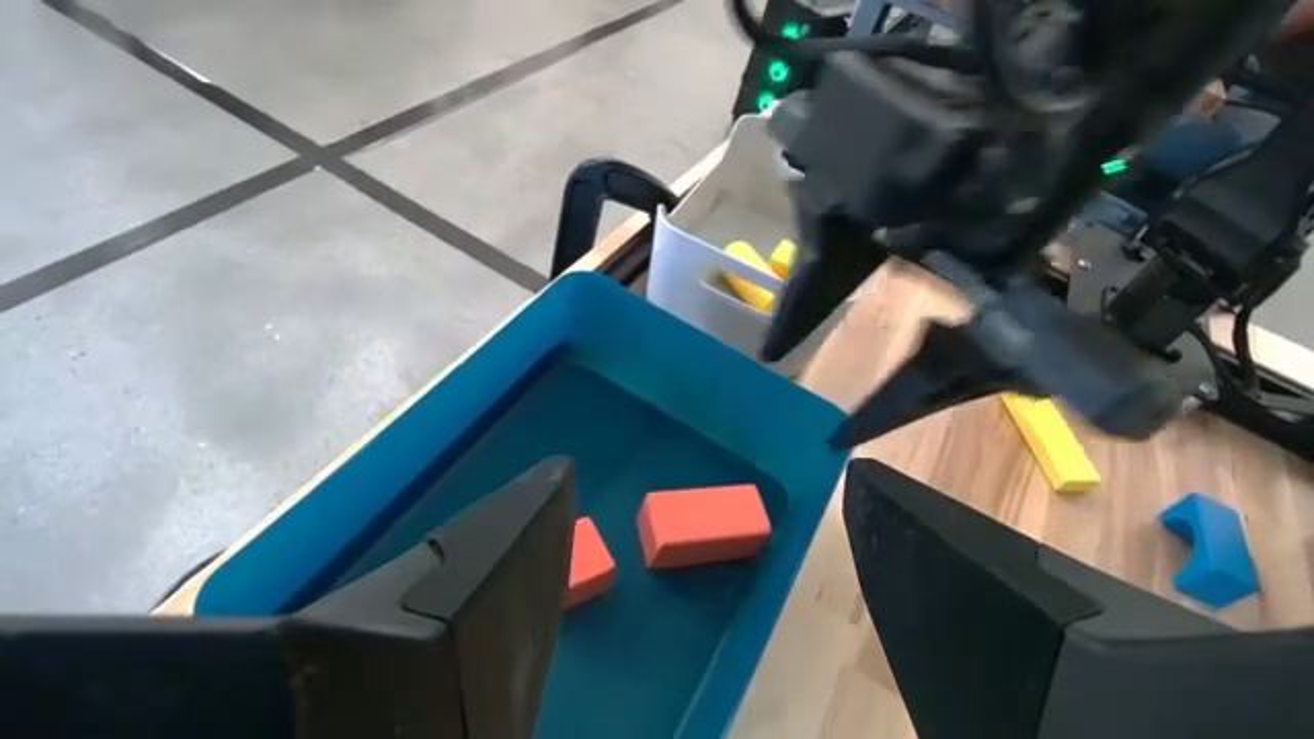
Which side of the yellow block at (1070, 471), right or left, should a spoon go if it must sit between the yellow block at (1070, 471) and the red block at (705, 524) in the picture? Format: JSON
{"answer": "left"}
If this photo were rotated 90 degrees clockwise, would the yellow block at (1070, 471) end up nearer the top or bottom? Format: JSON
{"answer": "bottom"}
